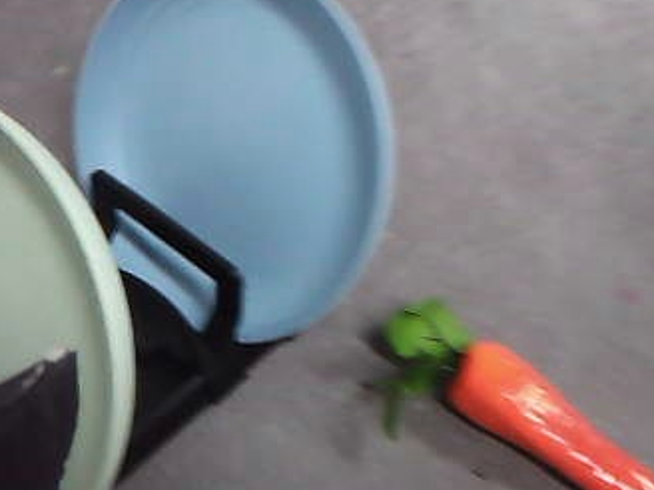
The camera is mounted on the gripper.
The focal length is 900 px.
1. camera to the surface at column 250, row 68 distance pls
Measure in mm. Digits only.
468
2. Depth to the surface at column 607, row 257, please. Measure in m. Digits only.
0.571
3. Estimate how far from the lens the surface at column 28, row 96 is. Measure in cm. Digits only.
64.0
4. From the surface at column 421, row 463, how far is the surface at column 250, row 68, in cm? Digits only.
22.2
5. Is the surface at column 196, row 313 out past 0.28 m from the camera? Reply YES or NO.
YES.
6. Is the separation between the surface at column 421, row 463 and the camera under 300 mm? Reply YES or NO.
NO.
